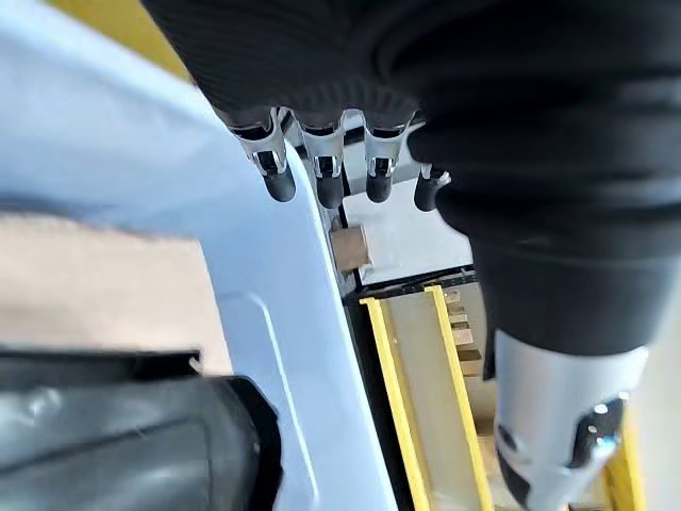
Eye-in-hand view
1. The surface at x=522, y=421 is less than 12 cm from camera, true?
Yes.
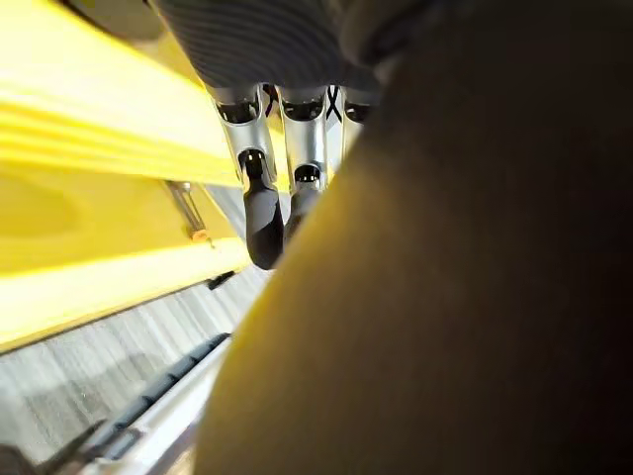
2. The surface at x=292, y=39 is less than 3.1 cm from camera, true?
No.
